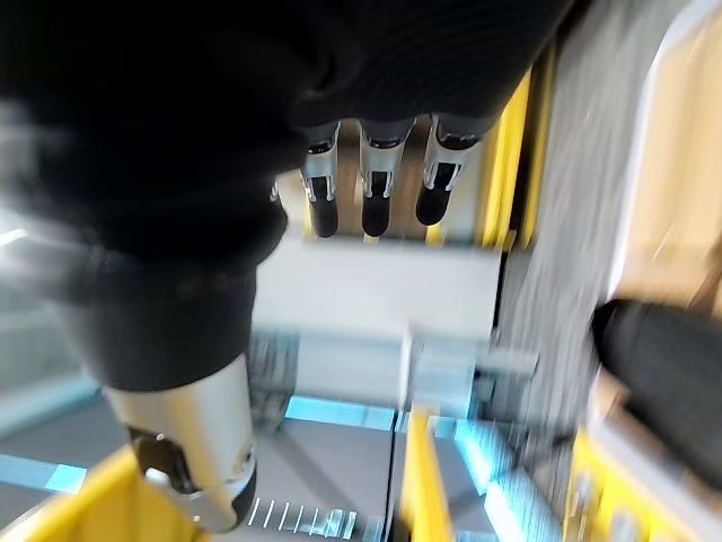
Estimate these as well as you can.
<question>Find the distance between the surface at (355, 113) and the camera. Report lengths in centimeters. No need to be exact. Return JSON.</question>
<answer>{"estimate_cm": 6}</answer>
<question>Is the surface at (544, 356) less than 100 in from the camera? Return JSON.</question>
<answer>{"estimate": true}</answer>
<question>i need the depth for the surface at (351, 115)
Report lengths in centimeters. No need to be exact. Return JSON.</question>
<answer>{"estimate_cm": 6}</answer>
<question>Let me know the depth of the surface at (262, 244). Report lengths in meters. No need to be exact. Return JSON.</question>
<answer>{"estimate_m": 0.07}</answer>
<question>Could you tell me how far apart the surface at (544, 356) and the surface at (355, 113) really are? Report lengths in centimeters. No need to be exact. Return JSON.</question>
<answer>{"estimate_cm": 177}</answer>
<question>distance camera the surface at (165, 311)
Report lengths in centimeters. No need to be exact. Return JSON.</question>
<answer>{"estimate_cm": 7}</answer>
